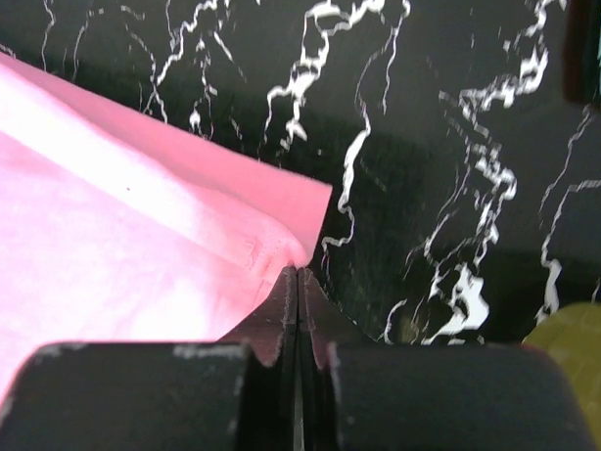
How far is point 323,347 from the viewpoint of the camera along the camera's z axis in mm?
75

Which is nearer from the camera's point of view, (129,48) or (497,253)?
(129,48)

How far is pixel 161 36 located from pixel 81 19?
0.044 meters

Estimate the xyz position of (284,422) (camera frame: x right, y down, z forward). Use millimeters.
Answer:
(-3, 33, 63)

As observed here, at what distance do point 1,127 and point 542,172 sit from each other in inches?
12.13

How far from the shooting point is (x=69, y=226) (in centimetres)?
20.6

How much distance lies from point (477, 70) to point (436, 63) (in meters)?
0.027

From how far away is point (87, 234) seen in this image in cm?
20.6

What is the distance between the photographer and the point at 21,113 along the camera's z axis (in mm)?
189

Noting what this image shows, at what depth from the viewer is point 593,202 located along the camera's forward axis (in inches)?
9.49

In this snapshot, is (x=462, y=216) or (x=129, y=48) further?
(x=462, y=216)

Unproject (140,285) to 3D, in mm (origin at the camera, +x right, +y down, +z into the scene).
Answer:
(-87, 32, 208)

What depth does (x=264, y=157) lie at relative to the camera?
0.723ft

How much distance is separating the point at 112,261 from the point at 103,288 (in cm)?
1.5

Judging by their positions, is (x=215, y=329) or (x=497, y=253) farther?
(x=497, y=253)

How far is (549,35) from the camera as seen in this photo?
237 millimetres

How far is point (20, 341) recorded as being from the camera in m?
0.205

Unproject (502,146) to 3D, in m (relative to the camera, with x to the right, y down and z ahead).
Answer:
(0.125, -0.049, 0.234)

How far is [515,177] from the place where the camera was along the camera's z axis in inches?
9.28

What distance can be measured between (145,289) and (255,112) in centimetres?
11.6

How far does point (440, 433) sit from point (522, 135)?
25.2 centimetres
